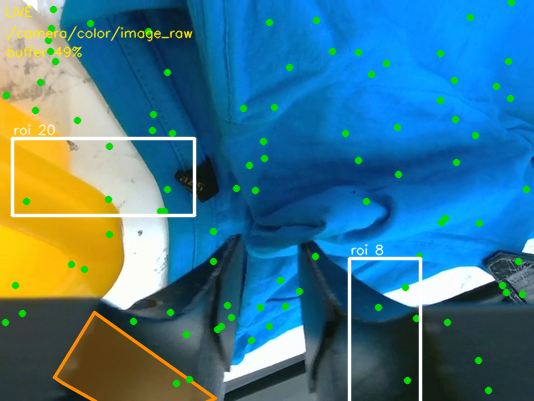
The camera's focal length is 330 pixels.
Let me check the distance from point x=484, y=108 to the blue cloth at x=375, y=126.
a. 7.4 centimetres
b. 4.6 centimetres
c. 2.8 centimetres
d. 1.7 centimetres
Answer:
a. 7.4 centimetres
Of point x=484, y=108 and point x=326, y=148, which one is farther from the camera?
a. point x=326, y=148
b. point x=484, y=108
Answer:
b. point x=484, y=108
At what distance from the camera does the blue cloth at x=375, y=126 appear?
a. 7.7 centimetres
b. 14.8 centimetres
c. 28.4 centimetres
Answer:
b. 14.8 centimetres
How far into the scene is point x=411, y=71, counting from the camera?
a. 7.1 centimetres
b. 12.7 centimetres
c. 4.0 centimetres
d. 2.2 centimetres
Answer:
b. 12.7 centimetres
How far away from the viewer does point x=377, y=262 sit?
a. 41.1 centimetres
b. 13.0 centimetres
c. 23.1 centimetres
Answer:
c. 23.1 centimetres
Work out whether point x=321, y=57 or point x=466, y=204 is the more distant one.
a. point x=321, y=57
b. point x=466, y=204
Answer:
b. point x=466, y=204
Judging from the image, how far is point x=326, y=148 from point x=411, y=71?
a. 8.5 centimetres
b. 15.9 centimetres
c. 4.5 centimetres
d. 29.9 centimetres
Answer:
c. 4.5 centimetres
